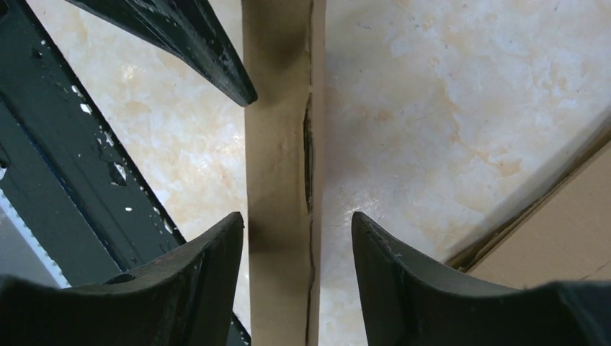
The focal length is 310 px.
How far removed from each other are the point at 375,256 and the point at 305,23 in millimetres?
92

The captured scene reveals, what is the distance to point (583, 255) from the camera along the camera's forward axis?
231 millimetres

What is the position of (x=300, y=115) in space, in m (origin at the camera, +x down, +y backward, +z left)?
(-0.025, -0.130, 0.002)

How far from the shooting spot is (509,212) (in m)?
0.263

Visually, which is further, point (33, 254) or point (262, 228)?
point (33, 254)

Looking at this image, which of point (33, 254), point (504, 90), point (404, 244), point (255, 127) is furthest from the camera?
point (33, 254)

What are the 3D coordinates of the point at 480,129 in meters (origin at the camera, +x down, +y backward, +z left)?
(-0.038, -0.254, -0.144)

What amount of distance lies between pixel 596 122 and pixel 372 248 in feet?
0.862

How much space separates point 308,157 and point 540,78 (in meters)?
0.226

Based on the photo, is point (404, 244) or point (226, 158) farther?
point (226, 158)

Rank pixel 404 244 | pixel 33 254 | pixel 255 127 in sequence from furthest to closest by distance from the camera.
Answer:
pixel 33 254, pixel 255 127, pixel 404 244

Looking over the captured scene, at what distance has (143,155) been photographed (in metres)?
0.277

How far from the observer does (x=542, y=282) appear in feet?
0.775

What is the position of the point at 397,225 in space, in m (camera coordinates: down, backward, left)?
(0.044, -0.272, -0.080)

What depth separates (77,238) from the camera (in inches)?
11.27

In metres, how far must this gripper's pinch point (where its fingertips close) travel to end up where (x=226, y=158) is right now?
0.144

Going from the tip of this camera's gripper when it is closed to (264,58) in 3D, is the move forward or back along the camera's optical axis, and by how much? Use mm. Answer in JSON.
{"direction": "back", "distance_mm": 22}

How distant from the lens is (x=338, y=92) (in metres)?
0.257

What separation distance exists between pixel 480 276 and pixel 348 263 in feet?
0.348

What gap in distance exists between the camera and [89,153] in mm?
278

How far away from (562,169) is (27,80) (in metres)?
0.463

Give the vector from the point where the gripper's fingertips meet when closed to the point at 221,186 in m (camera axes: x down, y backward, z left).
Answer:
(-0.011, -0.128, 0.071)

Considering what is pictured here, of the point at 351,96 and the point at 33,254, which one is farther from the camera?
the point at 33,254

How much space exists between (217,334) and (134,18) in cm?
10.8

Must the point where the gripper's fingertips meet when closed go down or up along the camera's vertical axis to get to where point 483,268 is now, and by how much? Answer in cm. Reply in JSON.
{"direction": "down", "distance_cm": 5.2}

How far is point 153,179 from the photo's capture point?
280 mm

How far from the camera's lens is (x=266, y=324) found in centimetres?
15.4
